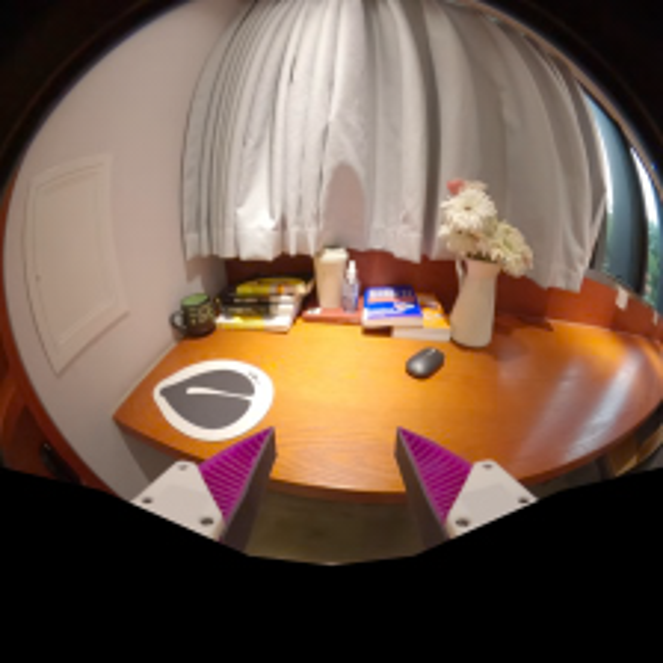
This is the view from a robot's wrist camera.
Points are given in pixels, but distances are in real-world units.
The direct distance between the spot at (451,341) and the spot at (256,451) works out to 60 cm.
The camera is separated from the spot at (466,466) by 9 cm.
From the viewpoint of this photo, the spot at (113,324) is 39 cm away.
